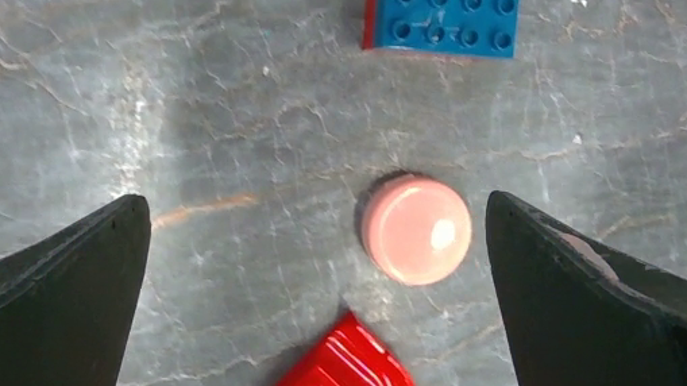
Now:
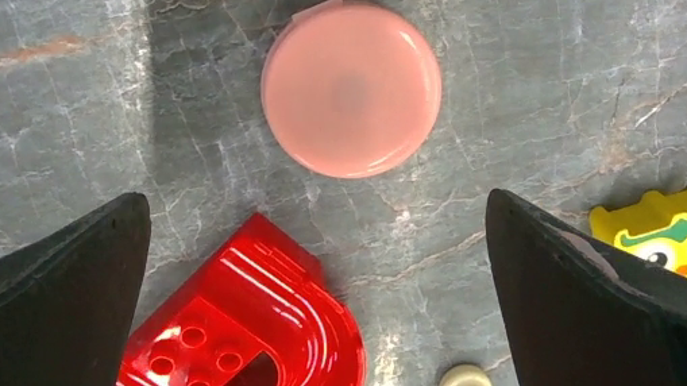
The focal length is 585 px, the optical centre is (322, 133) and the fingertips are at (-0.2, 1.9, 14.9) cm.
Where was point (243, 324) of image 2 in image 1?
out of view
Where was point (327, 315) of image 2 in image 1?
[396, 382]
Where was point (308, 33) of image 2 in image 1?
[394, 192]
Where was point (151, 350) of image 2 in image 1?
out of view
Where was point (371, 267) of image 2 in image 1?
[422, 352]
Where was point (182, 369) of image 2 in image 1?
out of view
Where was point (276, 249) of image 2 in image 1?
[362, 335]
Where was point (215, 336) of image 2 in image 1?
out of view
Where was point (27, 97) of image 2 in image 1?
[215, 230]
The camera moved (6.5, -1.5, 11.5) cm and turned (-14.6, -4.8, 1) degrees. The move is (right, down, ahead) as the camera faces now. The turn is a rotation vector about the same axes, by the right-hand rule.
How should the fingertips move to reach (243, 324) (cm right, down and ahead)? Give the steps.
In image 1: out of view, so can't triangulate
Depth ≈ 19.9 cm
Right of the camera = (x - centre x) × depth / focal length = (243 - 322) × 19.9 / 585 = -2.7 cm
Down from the camera = (y - centre y) × depth / focal length = (324 - 133) × 19.9 / 585 = 6.5 cm
Offset = (right, down, depth) - fingertips = (-2.7, 6.5, 19.9) - (-0.2, 1.9, 14.9) = (-2.5, 4.6, 5.0) cm
Would the fingertips close on that exact spot? no
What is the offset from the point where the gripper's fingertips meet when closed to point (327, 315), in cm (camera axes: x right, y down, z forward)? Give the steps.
In image 1: (396, 382)
Lens distortion: small
With the camera's turn undone = (396, 382) rotated by (14.6, 4.8, -1) degrees = (443, 220)
Shift in x = 443 - 327 = 116 px
Pixels from centre = 443 - 322 = 121 px
Depth = (focal length × move right - pixels from centre × move ahead) / shift = (585 × 6.5 - 121 × 11.5) / 116 = (3802.5 - 1391.5) / 116 = 2411 / 116 = 20.8 cm
Right of the camera = (x - centre x) × depth / focal length = (327 - 322) × 20.8 / 585 = 0.2 cm
Down from the camera = (y - centre y) × depth / focal length = (315 - 133) × 20.8 / 585 = 6.5 cm
Offset = (right, down, depth) - fingertips = (0.2, 6.5, 20.8) - (-0.2, 1.9, 14.9) = (0.4, 4.6, 5.9) cm
Would the fingertips close on that exact spot? no
